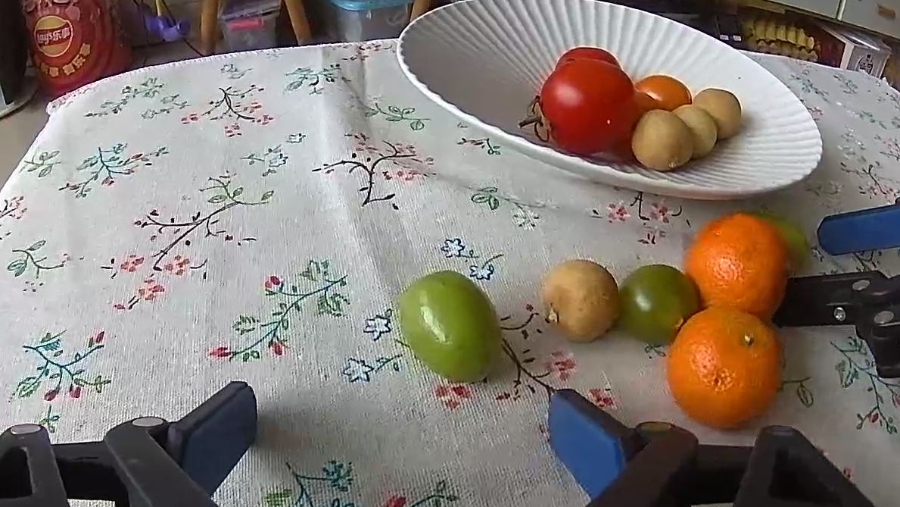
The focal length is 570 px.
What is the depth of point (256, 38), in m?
1.088
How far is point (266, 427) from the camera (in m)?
0.150
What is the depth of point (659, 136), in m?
0.200
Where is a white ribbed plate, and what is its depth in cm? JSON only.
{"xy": [464, 50], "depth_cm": 27.0}
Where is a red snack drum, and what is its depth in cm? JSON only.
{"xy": [66, 12], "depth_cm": 93.9}
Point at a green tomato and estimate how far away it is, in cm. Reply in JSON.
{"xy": [657, 302], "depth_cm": 16.2}
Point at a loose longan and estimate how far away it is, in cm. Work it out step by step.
Location: (579, 298)
Endpoints: (580, 259), (580, 342)
Size in pixels = 342 - 259 = 83 px
Physical size ≈ 2.6 cm
Distance from the camera = focal length × physical size / size in pixels = 570 × 2.6 / 83 = 17.9 cm
